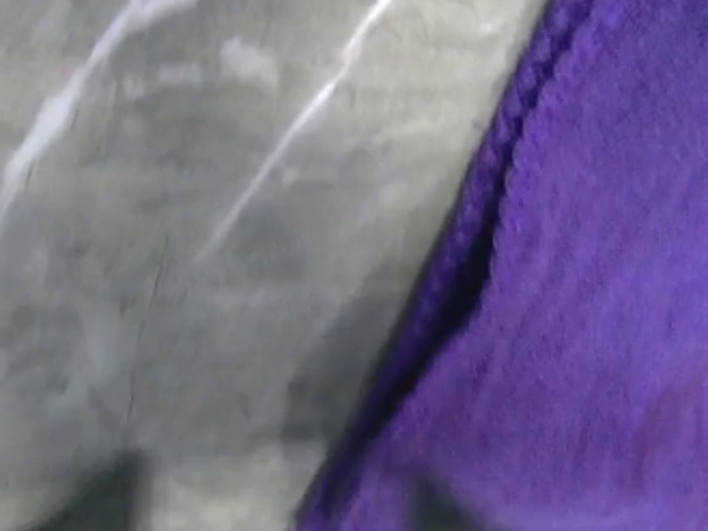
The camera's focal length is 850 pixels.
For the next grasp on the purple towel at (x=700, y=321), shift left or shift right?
right
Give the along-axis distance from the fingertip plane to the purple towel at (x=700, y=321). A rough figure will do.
~41 mm
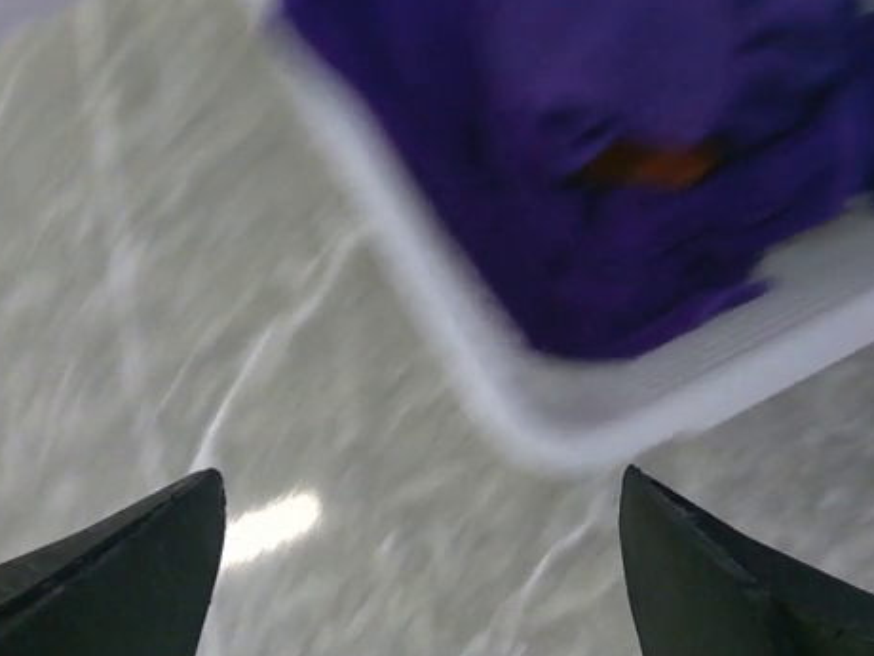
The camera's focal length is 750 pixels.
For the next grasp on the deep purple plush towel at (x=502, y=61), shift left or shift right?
right
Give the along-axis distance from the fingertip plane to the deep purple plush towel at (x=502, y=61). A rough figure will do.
~191 mm
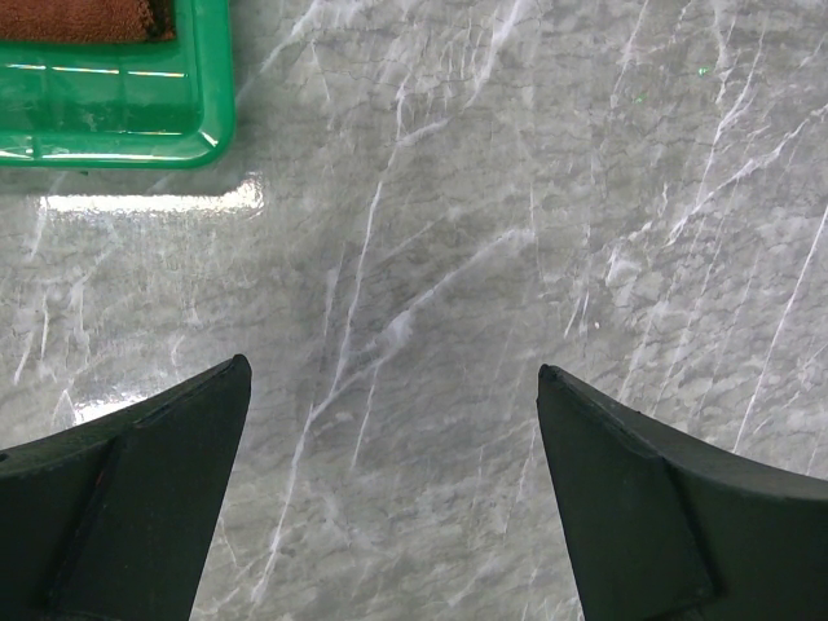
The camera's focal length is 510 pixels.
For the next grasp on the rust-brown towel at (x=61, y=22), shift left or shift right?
left
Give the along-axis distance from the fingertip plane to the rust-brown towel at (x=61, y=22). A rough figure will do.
~133 mm
